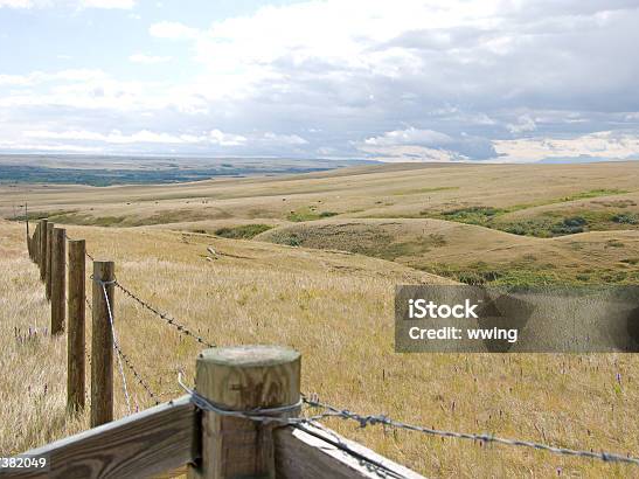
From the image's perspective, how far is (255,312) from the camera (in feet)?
45.7

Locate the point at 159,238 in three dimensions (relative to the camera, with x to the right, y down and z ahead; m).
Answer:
(-10.16, -0.03, 40.37)

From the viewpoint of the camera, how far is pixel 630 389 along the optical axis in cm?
922

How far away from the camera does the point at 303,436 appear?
2.55m

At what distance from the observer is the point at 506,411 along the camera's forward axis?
8.01 metres

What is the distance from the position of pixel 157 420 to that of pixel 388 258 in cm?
5802

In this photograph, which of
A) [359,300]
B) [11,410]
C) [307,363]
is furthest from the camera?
[359,300]

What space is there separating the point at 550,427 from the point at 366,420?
5659 millimetres

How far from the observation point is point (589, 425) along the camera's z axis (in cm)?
759

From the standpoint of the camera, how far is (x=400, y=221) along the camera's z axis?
237ft

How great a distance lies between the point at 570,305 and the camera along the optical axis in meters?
16.0

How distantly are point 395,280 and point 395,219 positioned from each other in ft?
139

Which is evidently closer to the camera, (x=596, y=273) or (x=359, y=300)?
(x=359, y=300)

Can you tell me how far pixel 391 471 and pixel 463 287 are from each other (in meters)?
16.9

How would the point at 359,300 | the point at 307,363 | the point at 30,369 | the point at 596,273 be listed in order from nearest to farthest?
the point at 30,369, the point at 307,363, the point at 359,300, the point at 596,273

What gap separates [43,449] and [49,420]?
4.02 meters

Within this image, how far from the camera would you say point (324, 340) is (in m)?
11.2

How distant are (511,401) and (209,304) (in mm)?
8002

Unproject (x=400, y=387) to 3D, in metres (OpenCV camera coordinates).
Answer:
(1.15, 2.11, 9.00)

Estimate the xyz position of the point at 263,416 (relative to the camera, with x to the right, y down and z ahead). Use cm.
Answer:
(-23, 73, 261)

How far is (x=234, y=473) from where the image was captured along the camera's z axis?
264cm

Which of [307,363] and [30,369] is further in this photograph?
[307,363]

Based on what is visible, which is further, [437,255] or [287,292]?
[437,255]
